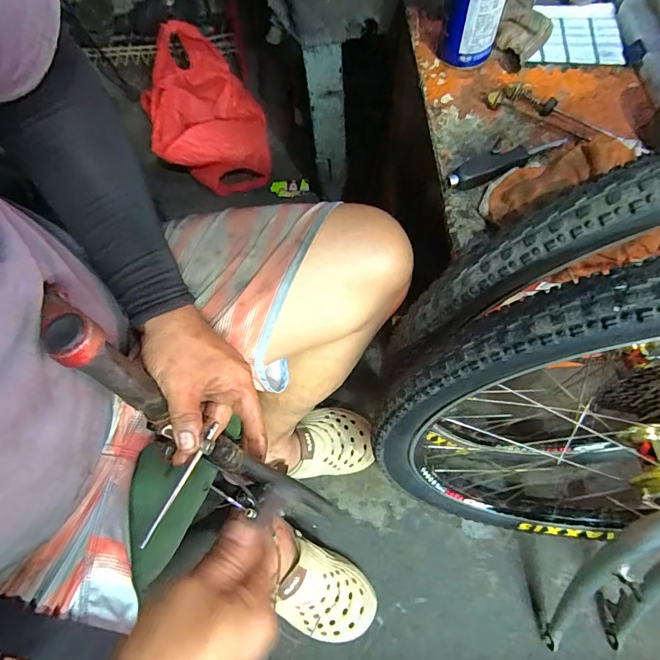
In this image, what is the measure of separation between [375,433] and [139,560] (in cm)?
30.3

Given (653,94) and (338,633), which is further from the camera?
(338,633)

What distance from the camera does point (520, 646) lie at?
2.275 ft

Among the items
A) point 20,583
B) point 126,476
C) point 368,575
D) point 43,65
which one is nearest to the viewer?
point 43,65

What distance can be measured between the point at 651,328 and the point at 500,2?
1.307 ft

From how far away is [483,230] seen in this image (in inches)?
17.04

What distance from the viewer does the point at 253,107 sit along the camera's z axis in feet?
3.520

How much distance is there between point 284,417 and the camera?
584 mm

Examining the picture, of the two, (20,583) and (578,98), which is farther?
(578,98)

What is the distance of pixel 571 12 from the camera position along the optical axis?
1.814ft

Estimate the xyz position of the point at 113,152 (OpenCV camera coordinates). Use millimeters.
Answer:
(-184, -150, 353)

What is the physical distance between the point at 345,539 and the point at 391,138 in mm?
747

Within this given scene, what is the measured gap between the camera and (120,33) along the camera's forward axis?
1.142m

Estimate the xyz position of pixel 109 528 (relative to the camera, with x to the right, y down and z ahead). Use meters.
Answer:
(-0.220, 0.198, 0.415)

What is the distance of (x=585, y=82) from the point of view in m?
0.505

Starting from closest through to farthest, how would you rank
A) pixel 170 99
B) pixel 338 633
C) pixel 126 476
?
pixel 126 476 → pixel 338 633 → pixel 170 99

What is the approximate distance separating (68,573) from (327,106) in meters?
0.760

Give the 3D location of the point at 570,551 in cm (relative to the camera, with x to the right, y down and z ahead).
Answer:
(42.7, 39.3, 73.9)

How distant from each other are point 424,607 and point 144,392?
65.4 cm

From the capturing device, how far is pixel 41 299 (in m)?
0.286

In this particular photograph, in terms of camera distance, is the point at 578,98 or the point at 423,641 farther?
the point at 423,641

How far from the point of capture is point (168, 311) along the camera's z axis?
37.2 centimetres

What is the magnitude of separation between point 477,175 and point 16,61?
394 mm
